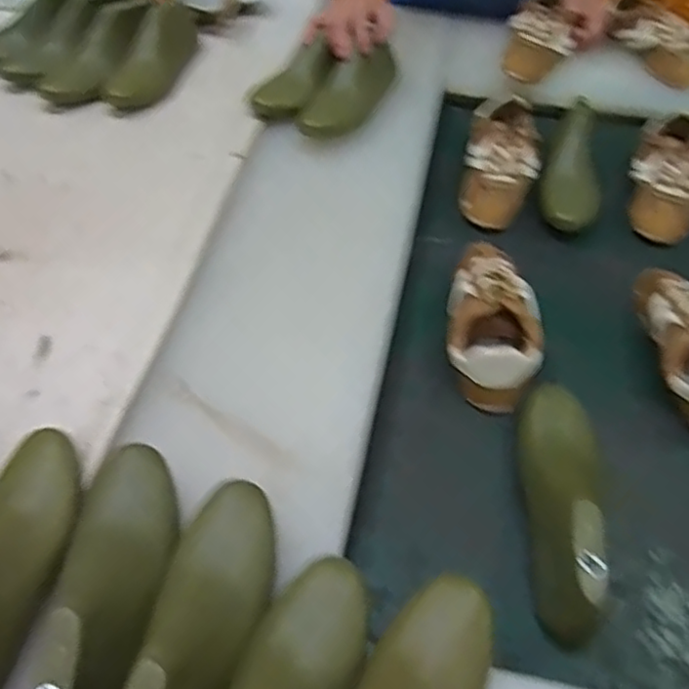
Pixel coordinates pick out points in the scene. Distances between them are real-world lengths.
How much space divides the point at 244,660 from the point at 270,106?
73.5 cm

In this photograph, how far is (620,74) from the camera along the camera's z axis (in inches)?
41.20

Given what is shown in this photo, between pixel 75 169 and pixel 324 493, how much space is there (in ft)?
2.014

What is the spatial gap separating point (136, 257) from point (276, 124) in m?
0.305

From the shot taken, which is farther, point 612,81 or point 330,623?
point 612,81

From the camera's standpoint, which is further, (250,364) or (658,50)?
(658,50)

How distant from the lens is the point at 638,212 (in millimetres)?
885

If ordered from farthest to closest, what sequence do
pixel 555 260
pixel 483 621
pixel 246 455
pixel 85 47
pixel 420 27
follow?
pixel 420 27 > pixel 85 47 > pixel 555 260 > pixel 246 455 > pixel 483 621

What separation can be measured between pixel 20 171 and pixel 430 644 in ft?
2.815

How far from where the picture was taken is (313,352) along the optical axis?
643 millimetres

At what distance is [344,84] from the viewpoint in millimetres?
954

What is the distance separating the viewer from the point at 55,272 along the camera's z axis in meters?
0.777

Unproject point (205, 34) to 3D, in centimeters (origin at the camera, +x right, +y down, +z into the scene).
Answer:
(-23.8, -53.1, 112.8)

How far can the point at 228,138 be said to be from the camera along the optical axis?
0.934 metres

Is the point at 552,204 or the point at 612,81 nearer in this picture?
the point at 552,204

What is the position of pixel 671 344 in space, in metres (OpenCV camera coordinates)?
(0.347, 0.001, 0.698)

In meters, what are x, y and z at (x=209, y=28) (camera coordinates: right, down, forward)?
(-0.232, -0.541, 1.129)

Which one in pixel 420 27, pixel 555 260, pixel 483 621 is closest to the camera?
pixel 483 621

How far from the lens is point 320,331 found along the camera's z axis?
651mm

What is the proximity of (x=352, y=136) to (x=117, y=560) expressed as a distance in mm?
643

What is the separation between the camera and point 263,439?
0.618 meters

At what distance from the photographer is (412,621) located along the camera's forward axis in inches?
19.02

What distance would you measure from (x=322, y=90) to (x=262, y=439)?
569 mm
